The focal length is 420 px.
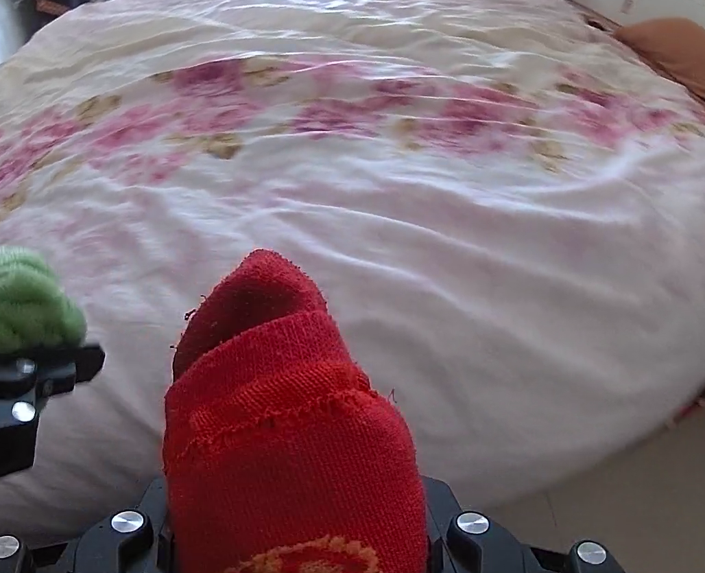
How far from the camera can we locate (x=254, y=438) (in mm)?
69

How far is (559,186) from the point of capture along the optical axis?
32.5cm

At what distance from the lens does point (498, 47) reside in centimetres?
63.0

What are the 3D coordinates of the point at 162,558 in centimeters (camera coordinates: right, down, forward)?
(-3.5, 5.2, 6.3)

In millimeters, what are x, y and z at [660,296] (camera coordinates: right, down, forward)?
(238, -2, 261)

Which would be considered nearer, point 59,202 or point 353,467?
point 353,467

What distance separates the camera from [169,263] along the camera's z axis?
0.285m

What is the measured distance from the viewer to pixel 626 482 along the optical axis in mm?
647

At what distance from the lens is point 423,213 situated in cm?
31.3

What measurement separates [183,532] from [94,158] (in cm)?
45.5

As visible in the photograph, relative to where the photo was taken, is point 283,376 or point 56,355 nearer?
point 283,376

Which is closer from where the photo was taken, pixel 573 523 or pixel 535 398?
pixel 535 398

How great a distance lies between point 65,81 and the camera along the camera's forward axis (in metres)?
0.584

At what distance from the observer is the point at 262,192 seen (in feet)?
1.124

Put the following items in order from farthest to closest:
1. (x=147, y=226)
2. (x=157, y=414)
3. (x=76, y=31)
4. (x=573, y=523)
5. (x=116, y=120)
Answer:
1. (x=76, y=31)
2. (x=573, y=523)
3. (x=116, y=120)
4. (x=147, y=226)
5. (x=157, y=414)

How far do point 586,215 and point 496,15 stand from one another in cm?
67.9

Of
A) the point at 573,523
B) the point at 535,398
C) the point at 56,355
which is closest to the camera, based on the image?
the point at 56,355

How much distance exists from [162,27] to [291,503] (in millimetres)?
849

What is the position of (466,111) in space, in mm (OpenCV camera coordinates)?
(128, -192, 424)

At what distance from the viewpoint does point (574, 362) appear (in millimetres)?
256

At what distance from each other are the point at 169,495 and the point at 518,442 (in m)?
0.238

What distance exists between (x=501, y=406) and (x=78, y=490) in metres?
0.290
